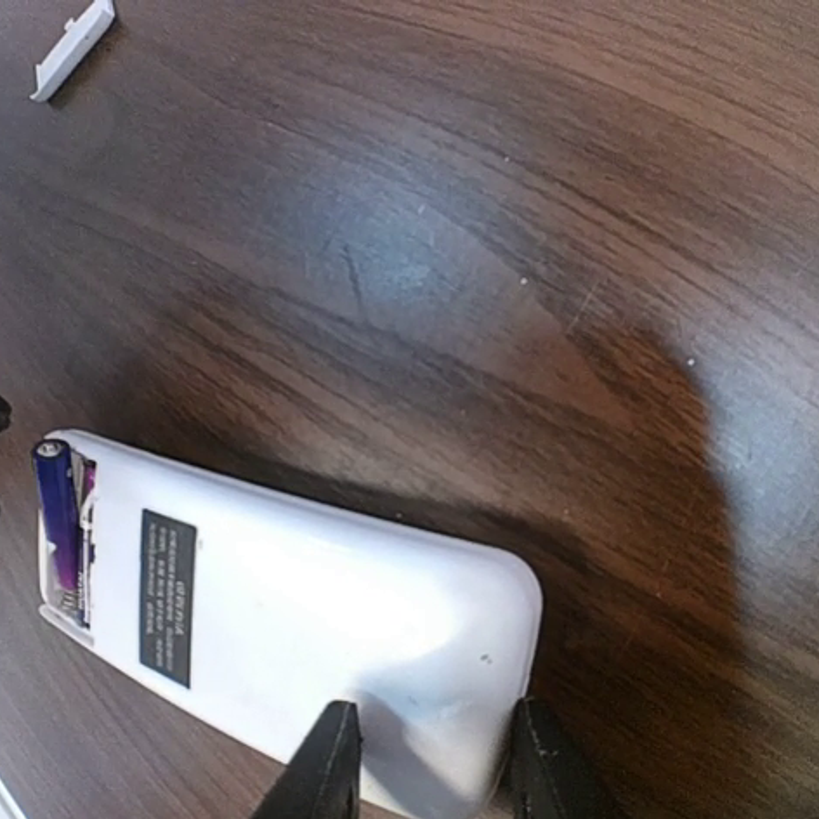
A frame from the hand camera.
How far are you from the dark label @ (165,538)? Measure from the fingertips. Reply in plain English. The gap between the jaw tips and the dark label @ (165,538) is about 2.6 inches.
